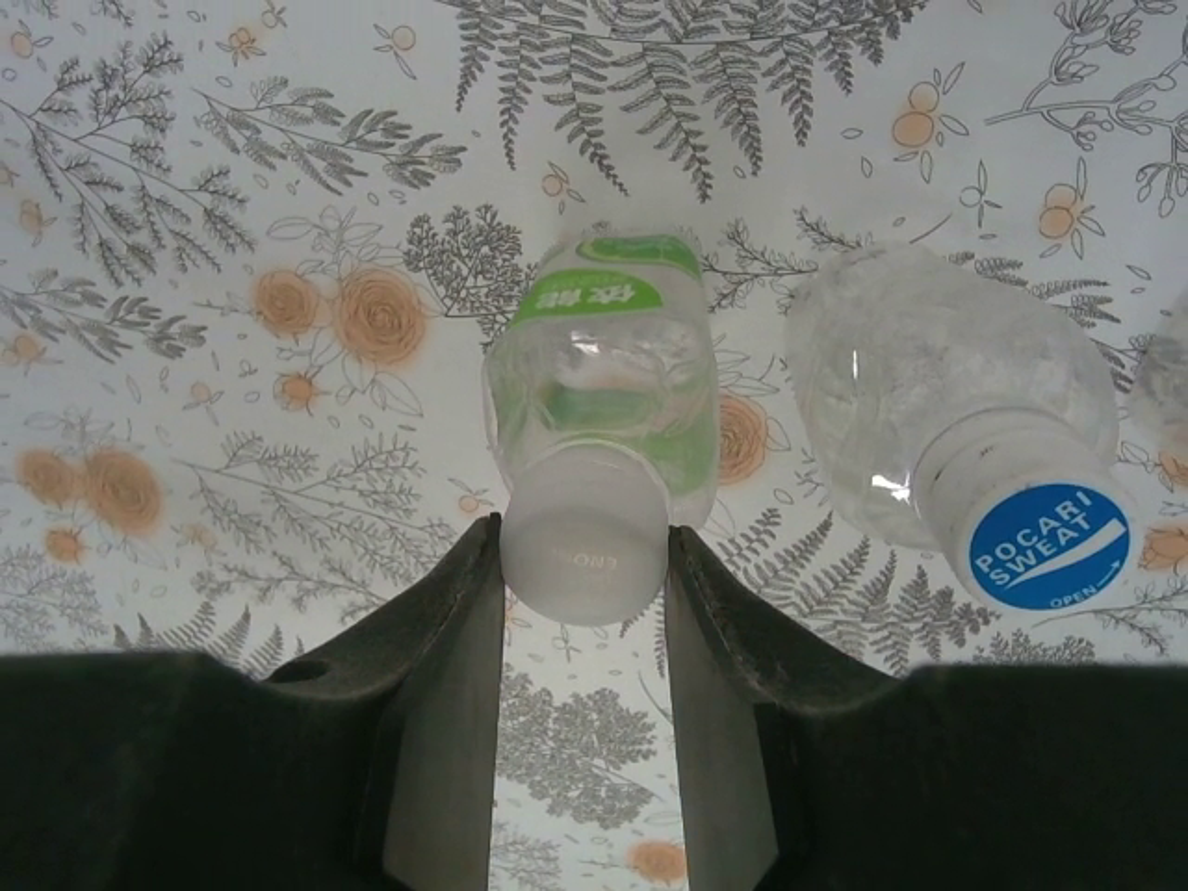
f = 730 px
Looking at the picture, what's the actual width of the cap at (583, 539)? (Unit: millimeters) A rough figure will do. 31 millimetres.
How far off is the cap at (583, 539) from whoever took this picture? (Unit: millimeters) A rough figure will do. 135 millimetres.
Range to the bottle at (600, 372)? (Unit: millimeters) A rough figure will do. 169 millimetres.
